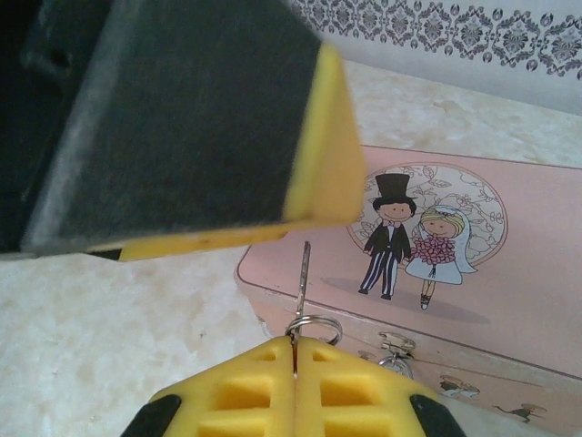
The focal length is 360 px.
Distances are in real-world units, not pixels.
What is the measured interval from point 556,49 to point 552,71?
0.087ft

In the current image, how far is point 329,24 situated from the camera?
678 mm

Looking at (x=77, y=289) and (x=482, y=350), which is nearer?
(x=482, y=350)

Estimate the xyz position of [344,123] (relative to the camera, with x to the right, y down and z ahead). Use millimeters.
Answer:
(10, -19, 69)

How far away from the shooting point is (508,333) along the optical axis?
20.0cm

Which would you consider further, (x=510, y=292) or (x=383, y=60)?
(x=383, y=60)

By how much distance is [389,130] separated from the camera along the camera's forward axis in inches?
19.59

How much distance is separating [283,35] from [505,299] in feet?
0.71

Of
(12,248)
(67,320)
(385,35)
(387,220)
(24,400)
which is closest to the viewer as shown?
(12,248)

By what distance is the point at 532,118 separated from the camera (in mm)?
462

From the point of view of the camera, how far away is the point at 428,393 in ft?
0.21

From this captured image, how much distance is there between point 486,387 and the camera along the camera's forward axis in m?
0.22

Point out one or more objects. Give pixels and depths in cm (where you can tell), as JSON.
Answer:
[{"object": "key", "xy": [305, 264]}, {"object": "silver fitting", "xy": [396, 350], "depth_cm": 22.7}]

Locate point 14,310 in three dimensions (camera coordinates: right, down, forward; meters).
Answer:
(-0.301, 0.096, 0.384)

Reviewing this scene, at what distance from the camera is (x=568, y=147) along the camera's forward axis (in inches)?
16.31

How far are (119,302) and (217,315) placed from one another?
4.44 inches

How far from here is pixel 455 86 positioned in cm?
54.6

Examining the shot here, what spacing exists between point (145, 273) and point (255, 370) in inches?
13.91
